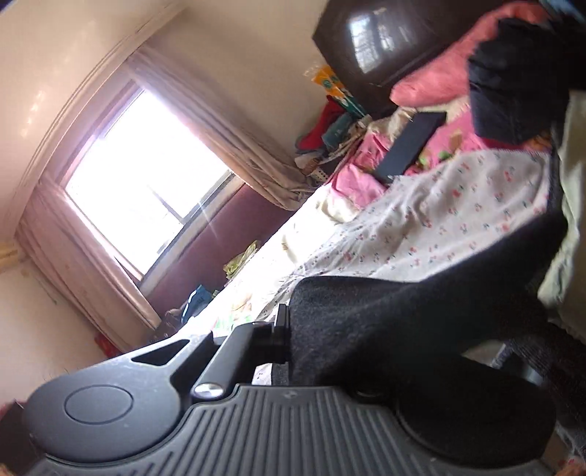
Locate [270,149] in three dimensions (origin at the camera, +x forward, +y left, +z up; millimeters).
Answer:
(2029, 142, 738)

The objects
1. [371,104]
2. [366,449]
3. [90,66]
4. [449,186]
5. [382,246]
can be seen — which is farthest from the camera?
[90,66]

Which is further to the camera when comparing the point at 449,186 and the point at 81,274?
the point at 81,274

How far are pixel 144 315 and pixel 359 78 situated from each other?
7.413 feet

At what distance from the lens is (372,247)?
0.449 metres

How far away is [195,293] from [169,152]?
130.1 centimetres

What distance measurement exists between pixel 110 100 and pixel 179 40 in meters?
0.873

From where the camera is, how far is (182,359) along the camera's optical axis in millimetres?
69

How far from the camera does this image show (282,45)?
5.262ft

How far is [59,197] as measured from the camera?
189.3 cm

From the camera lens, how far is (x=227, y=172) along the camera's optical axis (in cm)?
221.6

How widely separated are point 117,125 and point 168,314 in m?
1.877

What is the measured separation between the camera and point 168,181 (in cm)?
225.8

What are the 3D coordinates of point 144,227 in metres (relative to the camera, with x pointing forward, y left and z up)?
(2.301, 1.355, 0.164)

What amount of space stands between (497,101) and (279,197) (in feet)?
6.075

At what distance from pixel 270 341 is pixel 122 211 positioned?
8.844 ft

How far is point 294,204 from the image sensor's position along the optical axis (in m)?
1.998

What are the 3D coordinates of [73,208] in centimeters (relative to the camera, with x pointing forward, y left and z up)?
(198.9, 205.7, 34.9)

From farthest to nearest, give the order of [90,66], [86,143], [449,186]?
1. [86,143]
2. [90,66]
3. [449,186]

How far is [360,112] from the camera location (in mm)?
1379

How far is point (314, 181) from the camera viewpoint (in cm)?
204.6

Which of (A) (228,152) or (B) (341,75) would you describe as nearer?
(B) (341,75)

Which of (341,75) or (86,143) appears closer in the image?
(341,75)
